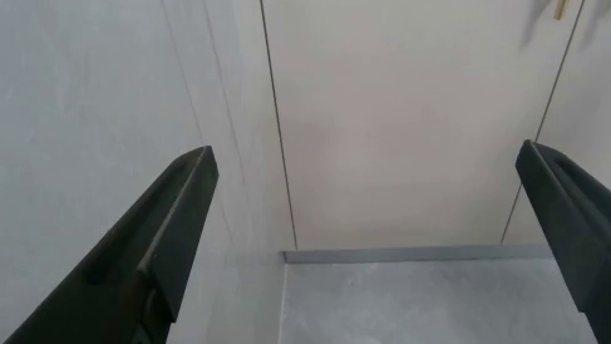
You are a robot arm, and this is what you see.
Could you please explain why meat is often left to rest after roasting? Resting lets the juices settle back through the meat, so less is lost when it is carved.
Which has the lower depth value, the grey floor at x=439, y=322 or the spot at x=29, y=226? The spot at x=29, y=226.
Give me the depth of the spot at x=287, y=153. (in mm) 654 millimetres.
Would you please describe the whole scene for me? The view looks past two dark gripper fingers towards large, pale panels that look like cabinet doors, with a grey strip along their base. A plain, light grey wall or panel fills the left side, and a bare grey floor lies below. Nothing is held between the fingers.
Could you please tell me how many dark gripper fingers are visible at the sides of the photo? Two gripper fingers
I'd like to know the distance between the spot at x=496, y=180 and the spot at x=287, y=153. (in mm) 360 millimetres.
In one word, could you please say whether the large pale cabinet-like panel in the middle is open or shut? Shut
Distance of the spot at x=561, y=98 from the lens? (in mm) 576 millimetres.
